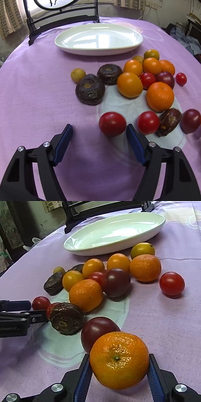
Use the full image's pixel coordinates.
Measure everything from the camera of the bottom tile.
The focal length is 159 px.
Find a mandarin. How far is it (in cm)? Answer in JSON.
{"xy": [119, 359], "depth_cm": 9.7}
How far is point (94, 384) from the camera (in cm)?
13.9
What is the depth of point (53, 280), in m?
0.264
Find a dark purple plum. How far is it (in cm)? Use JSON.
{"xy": [98, 329], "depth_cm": 13.8}
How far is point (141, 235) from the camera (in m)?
0.256
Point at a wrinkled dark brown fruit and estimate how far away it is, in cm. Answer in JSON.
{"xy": [66, 318], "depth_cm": 17.4}
